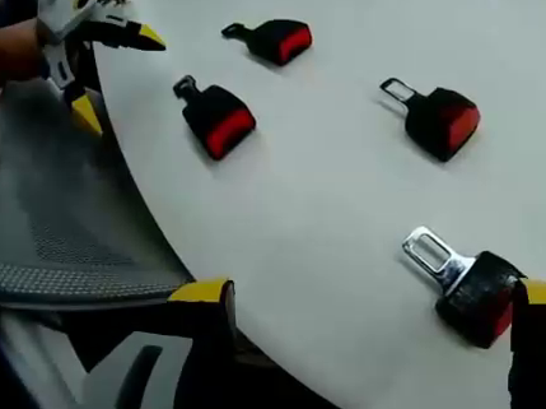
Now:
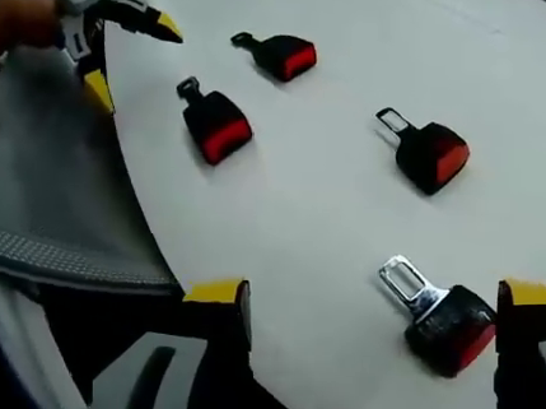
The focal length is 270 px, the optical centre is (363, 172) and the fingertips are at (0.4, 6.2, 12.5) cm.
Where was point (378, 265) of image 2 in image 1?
[401, 240]
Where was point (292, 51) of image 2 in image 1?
[285, 34]
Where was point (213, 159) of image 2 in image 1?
[217, 154]
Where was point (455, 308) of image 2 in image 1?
[484, 276]
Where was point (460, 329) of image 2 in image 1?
[491, 297]
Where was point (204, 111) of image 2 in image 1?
[203, 107]
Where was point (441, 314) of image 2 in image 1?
[470, 283]
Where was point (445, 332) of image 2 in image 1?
[477, 301]
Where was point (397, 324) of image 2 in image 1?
[426, 297]
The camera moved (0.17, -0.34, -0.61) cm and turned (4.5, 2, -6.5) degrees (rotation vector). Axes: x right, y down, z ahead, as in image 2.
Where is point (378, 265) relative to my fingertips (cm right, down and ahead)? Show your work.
In image 1: (401, 240)
Lens distortion: small
Corrected for the turn = (401, 240) rotated by (-4.5, -2, 6.5) degrees = (383, 266)
Shift in x = 383 - 378 = 5 px, too small to triangulate
Estimated depth ≈ 17.8 cm
Right of the camera ≈ 1.1 cm
Down from the camera ≈ 6.4 cm
From the fingertips = (right, down, depth) - fingertips = (1.1, 6.4, 17.8) - (0.4, 6.2, 12.5) = (0.7, 0.2, 5.3) cm
If I closed now, would that point be between the fingertips? no
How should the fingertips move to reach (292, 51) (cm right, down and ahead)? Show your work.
In image 1: (285, 34)
Lens distortion: too large to triangulate
Estimated depth ≈ 27.1 cm
Right of the camera ≈ -7.9 cm
Down from the camera ≈ -13.4 cm
From the fingertips = (right, down, depth) - fingertips = (-7.9, -13.4, 27.1) - (0.4, 6.2, 12.5) = (-8.3, -19.6, 14.6) cm
If I closed now, would that point be between the fingertips? no
